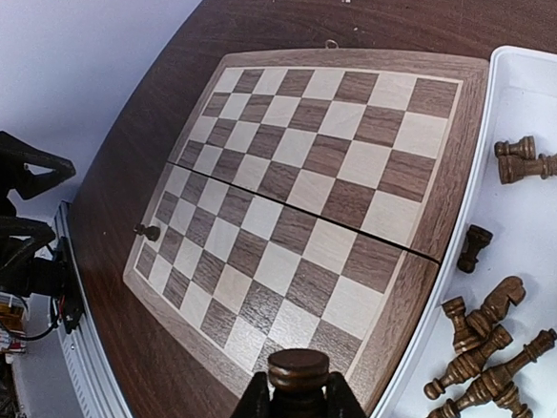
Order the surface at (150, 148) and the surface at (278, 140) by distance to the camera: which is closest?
the surface at (278, 140)
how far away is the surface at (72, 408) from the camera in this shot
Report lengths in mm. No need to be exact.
380 mm
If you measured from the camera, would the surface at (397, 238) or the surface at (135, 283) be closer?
the surface at (397, 238)
